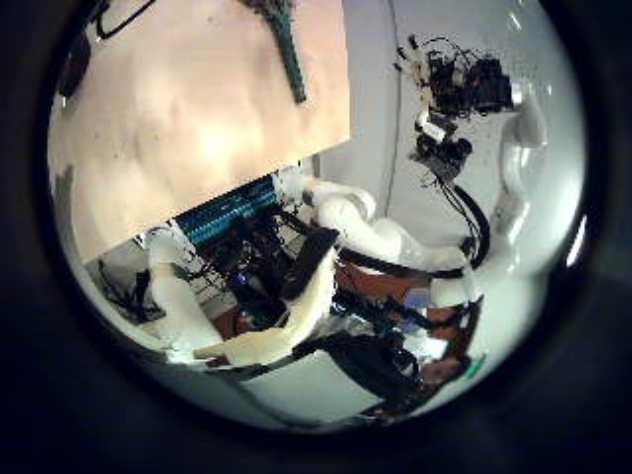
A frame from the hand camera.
Tell me the distance from the camera to pixel 216,224.

approximately 37.0 centimetres

Compute the depth of pixel 287,48 in camera coordinates.

approximately 34.8 centimetres

how far pixel 214,224 from pixel 239,178

approximately 17.4 centimetres

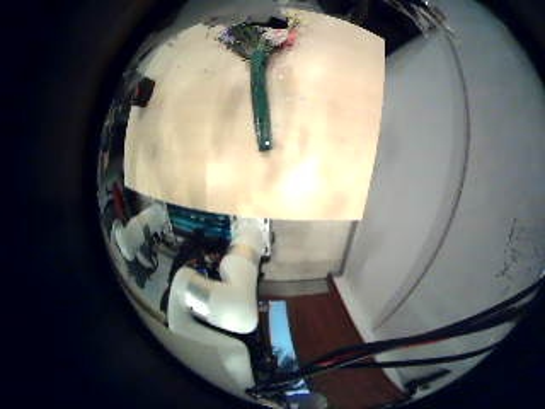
Tell me the distance from the camera to pixel 227,205.

approximately 30.7 centimetres

Compute the depth of pixel 407,200 in camera coordinates.

approximately 74.0 centimetres

how far pixel 343,273 from pixel 353,138

approximately 161.6 centimetres

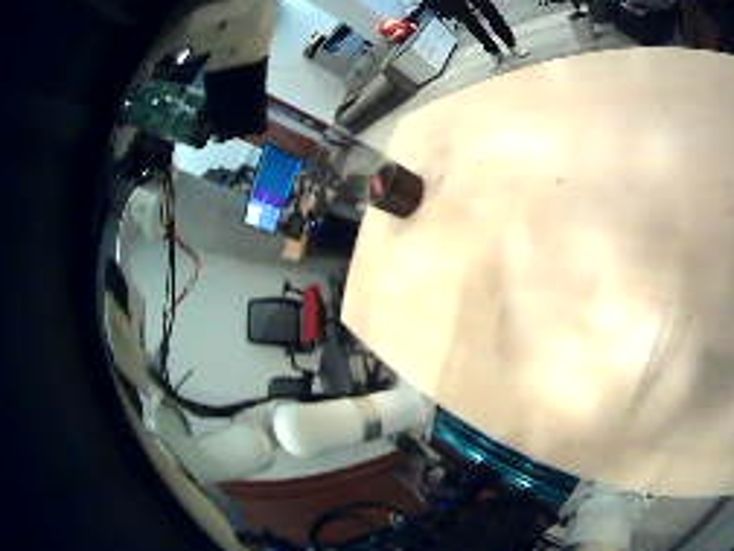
Tell me the distance from the camera to pixel 383,339.

approximately 56.2 centimetres

Compute the depth of pixel 586,223 in camera coordinates.

approximately 17.0 centimetres

how far pixel 586,223 from pixel 438,432

approximately 52.5 centimetres

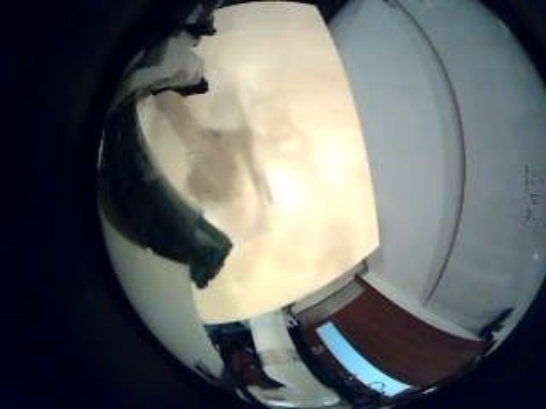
Tell me the distance from the camera to pixel 384,270.

approximately 107.0 centimetres

Compute the depth of pixel 219,200 in camera coordinates.

approximately 14.2 centimetres

how far pixel 384,270 from pixel 342,157

approximately 139.0 centimetres

